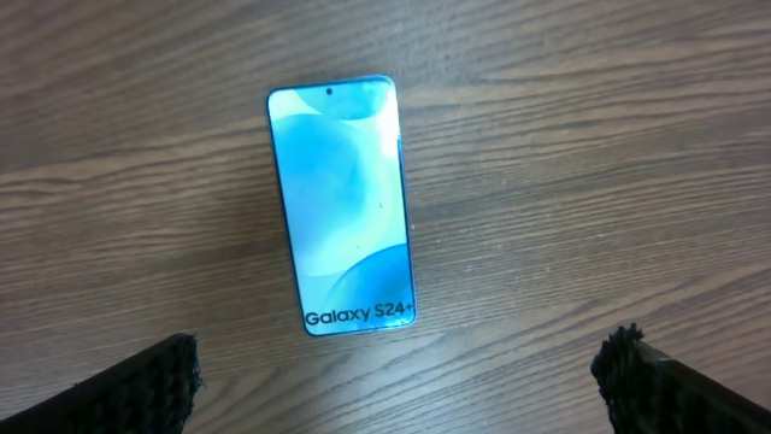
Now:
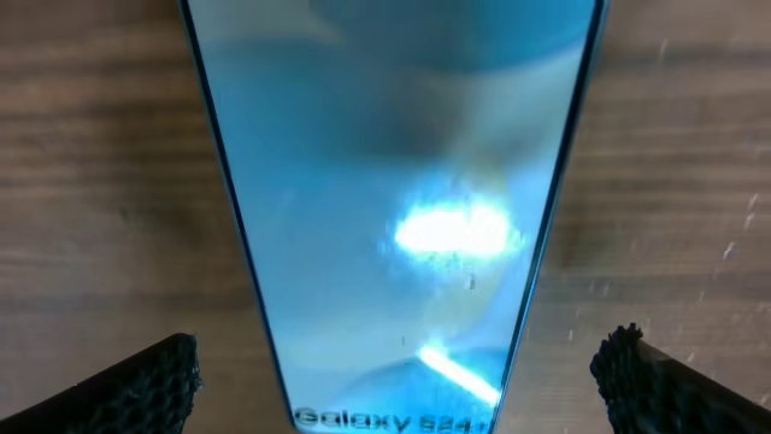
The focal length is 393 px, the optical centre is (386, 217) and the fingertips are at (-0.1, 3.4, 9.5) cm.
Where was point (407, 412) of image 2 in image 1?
[367, 304]
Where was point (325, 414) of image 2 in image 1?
[323, 315]
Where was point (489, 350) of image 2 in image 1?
[398, 245]
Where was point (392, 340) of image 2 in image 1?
[354, 248]
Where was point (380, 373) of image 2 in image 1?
[348, 274]
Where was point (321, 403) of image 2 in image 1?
[320, 307]
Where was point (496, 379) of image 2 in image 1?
[406, 266]
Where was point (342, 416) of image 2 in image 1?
[332, 315]
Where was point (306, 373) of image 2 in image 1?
[312, 280]
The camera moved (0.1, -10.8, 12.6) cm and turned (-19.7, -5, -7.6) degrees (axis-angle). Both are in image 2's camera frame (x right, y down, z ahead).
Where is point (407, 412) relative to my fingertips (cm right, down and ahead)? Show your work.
Match in image 1: (367, 304)
Lens distortion: small
With the camera's turn undone = (367, 304) rotated by (19.7, 5, 7.6) degrees = (399, 167)
Disparity in y = 167 - 412 = -245 px
Pixels from centre = 167 - 217 = -50 px
Depth = (focal length × move down - pixels from centre × move ahead) / disparity = (393 × (-10.8) - (-50) × 12.6) / (-245) = (-4244.4 - (-630)) / (-245) = -3614.4 / (-245) = 14.8 cm
Right of the camera = (x - centre x) × depth / focal length = (407 - 386) × 14.8 / 393 = 0.8 cm
Down from the camera = (y - centre y) × depth / focal length = (412 - 217) × 14.8 / 393 = 7.3 cm
From the fingertips = (right, down, depth) - fingertips = (0.8, 7.3, 14.8) - (-0.1, 3.4, 9.5) = (0.9, 3.9, 5.3) cm
Would closing now pinch that exact spot? no
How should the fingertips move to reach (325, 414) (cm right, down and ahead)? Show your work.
Match in image 1: (323, 315)
Lens distortion: small
With the camera's turn undone = (323, 315) rotated by (19.7, 5, 7.6) degrees = (356, 171)
Disparity in y = 171 - 414 = -243 px
Pixels from centre = 171 - 217 = -46 px
Depth = (focal length × move down - pixels from centre × move ahead) / disparity = (393 × (-10.8) - (-46) × 12.6) / (-243) = (-4244.4 - (-579.6)) / (-243) = -3664.8 / (-243) = 15.1 cm
Right of the camera = (x - centre x) × depth / focal length = (325 - 386) × 15.1 / 393 = -2.3 cm
Down from the camera = (y - centre y) × depth / focal length = (414 - 217) × 15.1 / 393 = 7.6 cm
From the fingertips = (right, down, depth) - fingertips = (-2.3, 7.6, 15.1) - (-0.1, 3.4, 9.5) = (-2.2, 4.2, 5.6) cm
Would closing now pinch that exact spot? no
